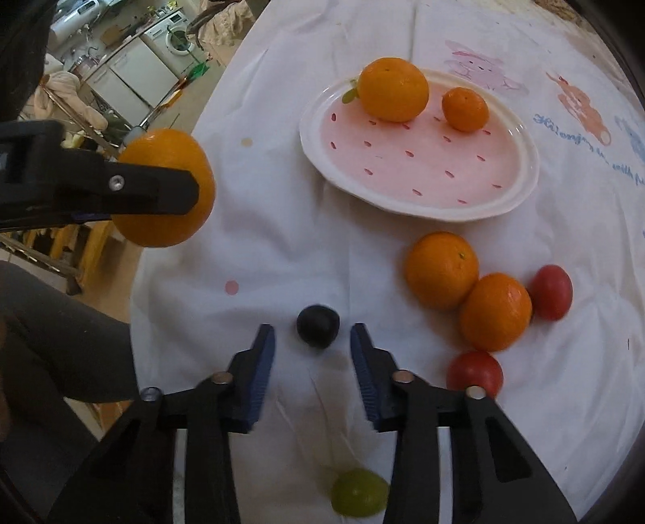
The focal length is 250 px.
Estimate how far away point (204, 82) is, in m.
1.51
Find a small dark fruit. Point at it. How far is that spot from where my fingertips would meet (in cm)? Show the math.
Where the fingertips would meet: pixel (314, 336), depth ≈ 12.9 cm
Small dark fruit: pixel (319, 323), depth ≈ 12.7 cm
Forward = object depth - fingertip depth = 12.7 - 12.9 = -0.2 cm
Right of the fingertips ≈ 0.2 cm
Down from the fingertips ≈ -0.8 cm
Straight-line distance = sqrt(forward^2 + right^2 + down^2) = sqrt((-0.2)^2 + 0.2^2 + (-0.8)^2) = 0.8 cm
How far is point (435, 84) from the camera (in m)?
0.18
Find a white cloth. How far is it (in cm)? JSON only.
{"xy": [296, 242], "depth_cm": 16.3}
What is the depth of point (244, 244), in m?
0.17
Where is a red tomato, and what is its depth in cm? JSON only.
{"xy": [473, 368], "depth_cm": 9.3}
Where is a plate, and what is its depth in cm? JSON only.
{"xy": [419, 168], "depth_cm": 16.7}
